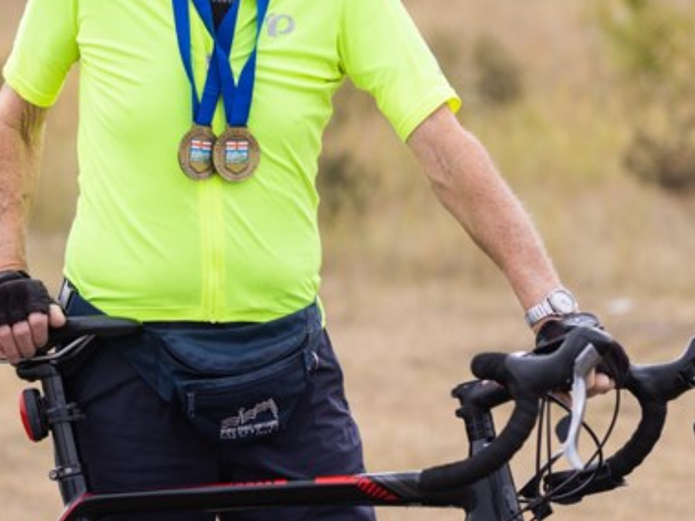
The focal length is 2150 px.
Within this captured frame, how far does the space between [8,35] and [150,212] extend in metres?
16.0

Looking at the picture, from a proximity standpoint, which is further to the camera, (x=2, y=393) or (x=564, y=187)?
(x=564, y=187)

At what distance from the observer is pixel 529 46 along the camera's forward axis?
17.7 metres

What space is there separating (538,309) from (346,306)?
7501 mm

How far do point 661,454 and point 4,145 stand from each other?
489cm

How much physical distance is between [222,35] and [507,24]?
1566 centimetres

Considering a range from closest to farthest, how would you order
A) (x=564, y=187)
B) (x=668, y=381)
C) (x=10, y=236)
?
(x=668, y=381), (x=10, y=236), (x=564, y=187)

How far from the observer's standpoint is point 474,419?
10.5 ft

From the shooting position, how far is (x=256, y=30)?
3.44m

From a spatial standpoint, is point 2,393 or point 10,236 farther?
point 2,393

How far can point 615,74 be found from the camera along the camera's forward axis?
51.0ft

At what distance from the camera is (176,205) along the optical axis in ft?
11.4

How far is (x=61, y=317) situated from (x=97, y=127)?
33cm

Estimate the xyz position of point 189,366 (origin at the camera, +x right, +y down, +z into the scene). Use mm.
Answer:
(-256, 171, 3480)

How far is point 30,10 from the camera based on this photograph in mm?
3564

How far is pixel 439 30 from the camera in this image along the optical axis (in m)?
17.5

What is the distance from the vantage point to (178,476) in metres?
3.58

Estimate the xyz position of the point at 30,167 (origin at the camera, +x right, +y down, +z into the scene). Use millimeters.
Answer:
(-548, -161, 3689)

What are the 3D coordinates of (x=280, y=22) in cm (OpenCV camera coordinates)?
(-11, -38, 345)

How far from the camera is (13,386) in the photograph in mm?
9280

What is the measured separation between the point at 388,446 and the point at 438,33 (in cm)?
935

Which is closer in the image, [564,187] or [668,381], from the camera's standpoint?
[668,381]

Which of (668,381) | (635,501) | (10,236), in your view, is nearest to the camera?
(668,381)
